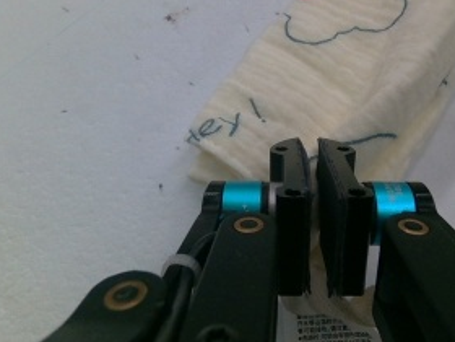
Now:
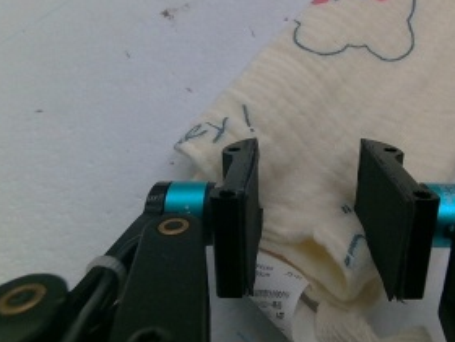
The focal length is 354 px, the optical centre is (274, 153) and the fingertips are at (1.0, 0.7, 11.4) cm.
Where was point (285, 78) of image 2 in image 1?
[283, 70]
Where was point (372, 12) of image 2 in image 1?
out of view
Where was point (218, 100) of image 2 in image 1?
[223, 93]
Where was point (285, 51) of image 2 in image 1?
[279, 45]
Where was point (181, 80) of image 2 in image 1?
[184, 76]
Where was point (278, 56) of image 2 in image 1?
[274, 50]
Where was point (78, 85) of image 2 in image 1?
[96, 87]
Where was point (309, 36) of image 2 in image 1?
[299, 29]
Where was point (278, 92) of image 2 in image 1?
[279, 81]
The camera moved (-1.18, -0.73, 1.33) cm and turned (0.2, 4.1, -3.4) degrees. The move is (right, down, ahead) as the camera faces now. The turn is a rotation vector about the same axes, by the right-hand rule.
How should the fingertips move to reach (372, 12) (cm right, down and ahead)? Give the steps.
Same point in image 1: out of view, so can't triangulate
Depth by eye ~ 14.5 cm
Right of the camera = (x - centre x) * depth / focal length = (372 - 274) * 14.5 / 354 = 4.0 cm
Down from the camera = (y - centre y) * depth / focal length = (12 - 153) * 14.5 / 354 = -5.8 cm
Offset = (right, down, depth) - fingertips = (4.0, -5.8, 14.5) - (1.0, 0.7, 11.4) = (3.0, -6.5, 3.1) cm
Between the fingers? no
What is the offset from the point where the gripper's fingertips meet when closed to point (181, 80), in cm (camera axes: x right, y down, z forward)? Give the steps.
Same point in image 1: (184, 76)
Lens distortion: small
Without the rotation = (184, 76) rotated by (-0.2, -4.1, 3.4) degrees = (161, 70)
Parallax in x = 161 - 181 = -20 px
Pixels from centre = 161 - 274 = -113 px
Depth = (focal length * move right - pixels from centre * move ahead) / parallax = (354 * (-1.18) - (-113) * 1.33) / (-20) = (-417.72 - (-150.29)) / (-20) = -267.43 / (-20) = 13.4 cm
Right of the camera = (x - centre x) * depth / focal length = (181 - 274) * 13.4 / 354 = -3.5 cm
Down from the camera = (y - centre y) * depth / focal length = (80 - 153) * 13.4 / 354 = -2.8 cm
Offset = (right, down, depth) - fingertips = (-3.5, -2.8, 13.4) - (1.0, 0.7, 11.4) = (-4.5, -3.5, 2.0) cm
Between the fingers? no
